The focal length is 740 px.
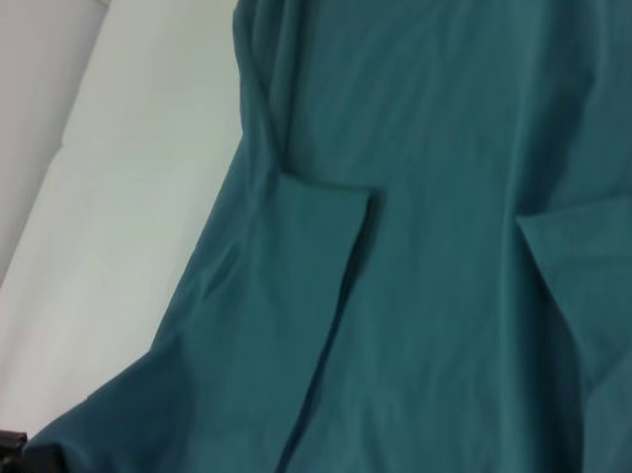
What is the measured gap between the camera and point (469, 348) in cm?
29.5

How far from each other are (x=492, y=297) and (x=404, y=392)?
0.056m

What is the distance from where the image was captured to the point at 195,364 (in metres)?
0.437

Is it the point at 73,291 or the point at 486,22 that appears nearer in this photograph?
the point at 486,22

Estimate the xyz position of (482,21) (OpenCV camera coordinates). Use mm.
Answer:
(82, -106, 364)

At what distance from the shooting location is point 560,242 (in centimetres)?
27.7

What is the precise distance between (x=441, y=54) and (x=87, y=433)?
279 millimetres

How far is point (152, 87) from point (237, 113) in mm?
201

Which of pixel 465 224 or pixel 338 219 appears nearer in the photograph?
pixel 465 224

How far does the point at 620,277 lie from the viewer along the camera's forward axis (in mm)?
254

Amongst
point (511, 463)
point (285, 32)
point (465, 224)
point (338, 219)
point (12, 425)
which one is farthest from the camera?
point (12, 425)

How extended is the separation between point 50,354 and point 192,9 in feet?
1.128

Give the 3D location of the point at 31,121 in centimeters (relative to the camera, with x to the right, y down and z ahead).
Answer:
(-34.3, -13.9, 91.0)

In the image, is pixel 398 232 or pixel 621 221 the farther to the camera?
pixel 398 232

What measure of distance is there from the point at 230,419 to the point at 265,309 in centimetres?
6.1

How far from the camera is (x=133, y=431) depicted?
426 millimetres

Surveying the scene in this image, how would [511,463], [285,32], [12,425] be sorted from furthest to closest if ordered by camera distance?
1. [12,425]
2. [285,32]
3. [511,463]

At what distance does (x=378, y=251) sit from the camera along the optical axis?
358mm

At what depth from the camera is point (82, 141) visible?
82.5 cm

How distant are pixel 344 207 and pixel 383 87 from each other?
74 mm

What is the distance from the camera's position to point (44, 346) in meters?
0.670

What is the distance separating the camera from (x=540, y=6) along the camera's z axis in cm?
33.5

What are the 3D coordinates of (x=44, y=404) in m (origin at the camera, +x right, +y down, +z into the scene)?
(-0.222, 0.138, 0.620)
